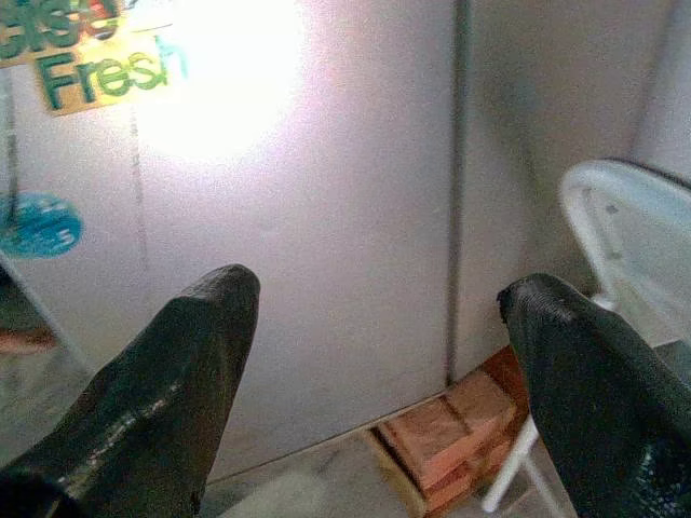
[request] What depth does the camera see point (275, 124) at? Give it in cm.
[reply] Close to 39.5 centimetres.
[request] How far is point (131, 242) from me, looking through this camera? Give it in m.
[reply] I'd say 0.399 metres.
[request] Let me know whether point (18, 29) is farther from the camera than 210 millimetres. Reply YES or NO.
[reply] YES
